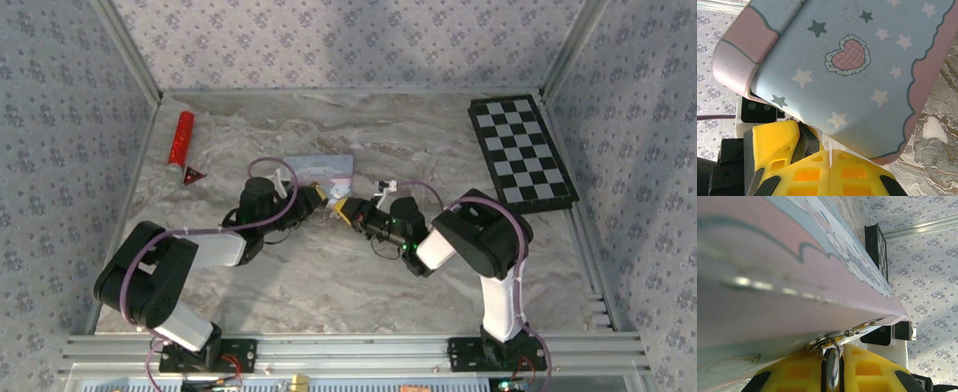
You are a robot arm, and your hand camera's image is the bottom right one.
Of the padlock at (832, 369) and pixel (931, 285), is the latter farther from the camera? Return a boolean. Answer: True
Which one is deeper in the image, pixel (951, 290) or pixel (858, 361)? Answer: Pixel (951, 290).
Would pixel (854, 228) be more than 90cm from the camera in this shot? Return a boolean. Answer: False
